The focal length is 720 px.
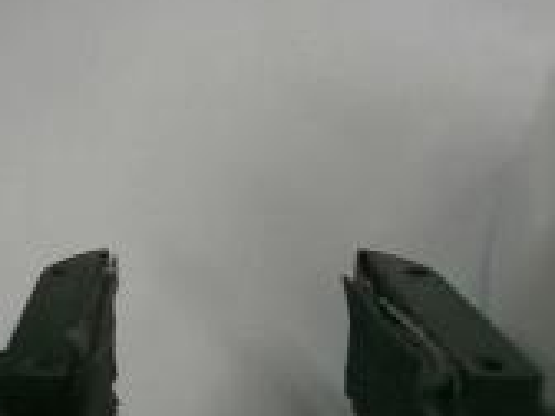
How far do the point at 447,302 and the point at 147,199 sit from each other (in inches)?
3.30

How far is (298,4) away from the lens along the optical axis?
0.192 meters

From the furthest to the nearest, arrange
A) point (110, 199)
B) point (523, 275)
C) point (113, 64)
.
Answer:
point (113, 64) > point (110, 199) > point (523, 275)

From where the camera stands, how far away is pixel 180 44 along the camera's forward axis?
0.185 metres

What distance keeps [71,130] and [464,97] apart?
0.296ft

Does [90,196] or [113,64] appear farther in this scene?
[113,64]

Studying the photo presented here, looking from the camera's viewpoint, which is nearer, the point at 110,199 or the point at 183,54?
the point at 110,199

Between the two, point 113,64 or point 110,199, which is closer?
point 110,199

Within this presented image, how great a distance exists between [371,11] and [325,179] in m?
0.055

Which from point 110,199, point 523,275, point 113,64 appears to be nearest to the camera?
point 523,275

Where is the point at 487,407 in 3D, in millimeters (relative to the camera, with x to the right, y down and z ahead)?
(20, 20, 73)

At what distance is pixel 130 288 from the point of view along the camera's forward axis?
142 mm

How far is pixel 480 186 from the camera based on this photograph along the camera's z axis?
155 mm

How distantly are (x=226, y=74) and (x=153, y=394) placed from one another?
84 mm

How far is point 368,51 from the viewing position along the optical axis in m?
0.180

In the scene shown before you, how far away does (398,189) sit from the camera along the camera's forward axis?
0.155 m

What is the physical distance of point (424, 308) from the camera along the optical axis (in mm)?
87

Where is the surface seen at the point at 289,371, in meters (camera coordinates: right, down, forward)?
(0.002, 0.030, 0.131)

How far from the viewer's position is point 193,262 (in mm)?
146

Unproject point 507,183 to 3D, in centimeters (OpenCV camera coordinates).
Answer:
(4.6, -0.5, 15.5)

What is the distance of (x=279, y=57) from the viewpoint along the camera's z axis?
18.1 cm
